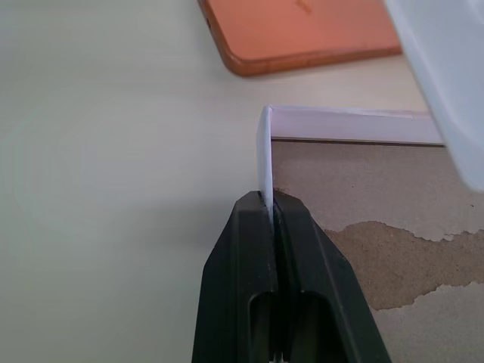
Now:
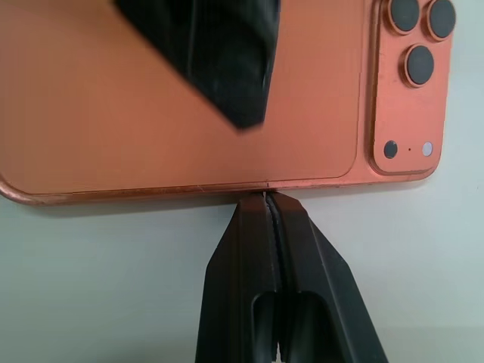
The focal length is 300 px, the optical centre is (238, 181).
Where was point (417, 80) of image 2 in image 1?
out of view
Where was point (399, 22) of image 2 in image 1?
out of view
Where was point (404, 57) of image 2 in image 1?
out of view
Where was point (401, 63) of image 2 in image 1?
out of view
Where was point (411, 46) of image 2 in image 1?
out of view
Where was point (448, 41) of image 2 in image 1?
out of view
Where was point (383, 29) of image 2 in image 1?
out of view
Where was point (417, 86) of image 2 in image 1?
out of view
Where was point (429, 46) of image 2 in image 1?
out of view
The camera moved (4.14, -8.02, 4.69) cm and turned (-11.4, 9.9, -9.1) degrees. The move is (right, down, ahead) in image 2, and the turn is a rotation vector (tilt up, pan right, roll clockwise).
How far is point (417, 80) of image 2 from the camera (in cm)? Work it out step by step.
Same point in image 1: out of view, so can't triangulate
Estimated depth ≈ 11.5 cm
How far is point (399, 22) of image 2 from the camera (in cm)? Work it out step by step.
Same point in image 1: out of view, so can't triangulate
Estimated depth ≈ 10.9 cm
